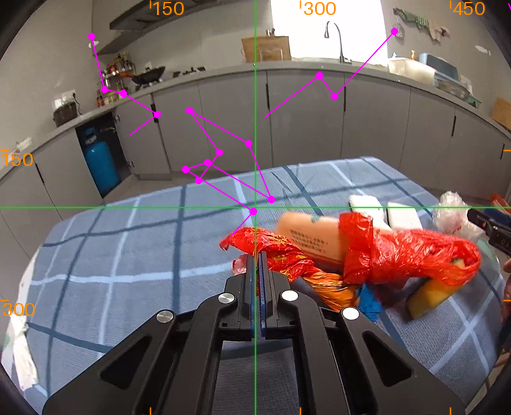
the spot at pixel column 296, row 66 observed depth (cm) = 83
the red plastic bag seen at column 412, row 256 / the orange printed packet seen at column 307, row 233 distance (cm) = 11
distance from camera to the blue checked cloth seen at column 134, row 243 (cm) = 27
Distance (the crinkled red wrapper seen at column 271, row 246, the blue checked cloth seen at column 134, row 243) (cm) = 24
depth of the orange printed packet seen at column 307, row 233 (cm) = 19
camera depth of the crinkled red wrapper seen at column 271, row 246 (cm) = 13
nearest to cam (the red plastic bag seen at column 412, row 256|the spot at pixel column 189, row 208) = red plastic bag seen at column 412, row 256
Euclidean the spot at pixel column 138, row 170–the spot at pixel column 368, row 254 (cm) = 185
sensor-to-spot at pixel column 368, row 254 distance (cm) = 12
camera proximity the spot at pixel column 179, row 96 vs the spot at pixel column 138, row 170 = spot at pixel column 179, row 96
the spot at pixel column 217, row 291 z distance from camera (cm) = 20
